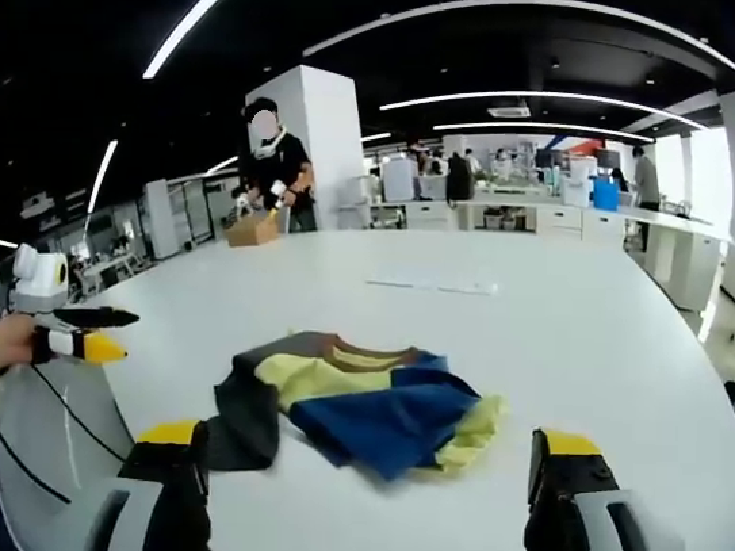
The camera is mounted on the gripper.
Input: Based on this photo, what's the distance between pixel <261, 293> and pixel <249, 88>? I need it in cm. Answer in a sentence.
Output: The distance separating pixel <261, 293> and pixel <249, 88> is roughly 359.7 cm.
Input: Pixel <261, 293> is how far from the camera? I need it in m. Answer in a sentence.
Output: Pixel <261, 293> appears at a camera distance of 0.693 m.
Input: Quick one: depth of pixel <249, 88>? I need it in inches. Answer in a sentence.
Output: Looking through the camera, pixel <249, 88> is about 115.7 in away.
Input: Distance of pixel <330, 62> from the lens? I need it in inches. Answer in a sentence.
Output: The distance from the camera to pixel <330, 62> is 107.7 in.
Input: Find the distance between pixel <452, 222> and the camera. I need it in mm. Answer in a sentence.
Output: Relative to the camera, pixel <452, 222> sits at a depth of 2424 mm.
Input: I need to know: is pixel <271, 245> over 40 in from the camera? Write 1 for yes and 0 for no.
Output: 1
